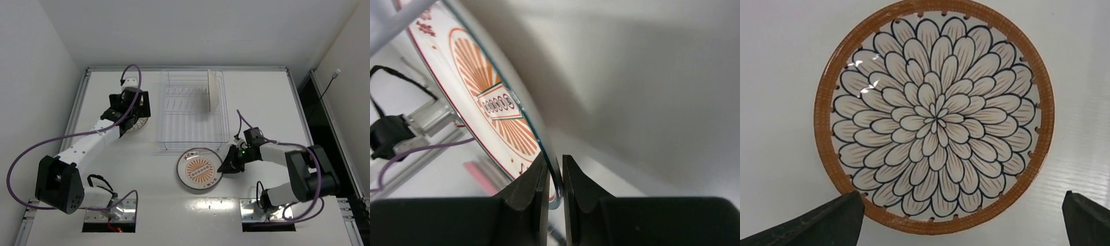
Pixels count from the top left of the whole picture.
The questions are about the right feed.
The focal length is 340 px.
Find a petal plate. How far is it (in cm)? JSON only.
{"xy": [934, 114], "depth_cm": 31.2}
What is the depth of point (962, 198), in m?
0.295
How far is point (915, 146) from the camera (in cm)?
31.1
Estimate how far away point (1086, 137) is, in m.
0.304
